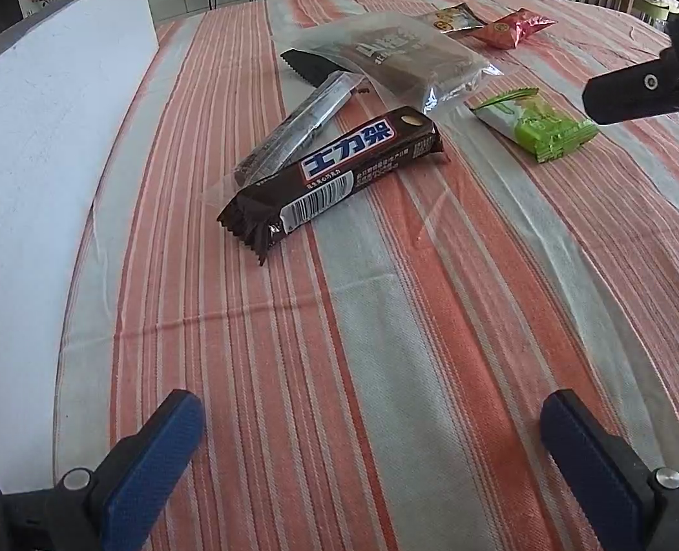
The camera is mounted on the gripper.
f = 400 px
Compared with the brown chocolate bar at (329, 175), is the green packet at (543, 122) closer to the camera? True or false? false
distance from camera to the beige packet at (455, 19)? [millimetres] 296
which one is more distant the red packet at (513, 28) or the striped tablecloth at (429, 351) red packet
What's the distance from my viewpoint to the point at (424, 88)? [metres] 0.206
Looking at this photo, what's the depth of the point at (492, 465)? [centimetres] 9.7
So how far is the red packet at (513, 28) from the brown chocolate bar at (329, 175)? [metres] 0.252
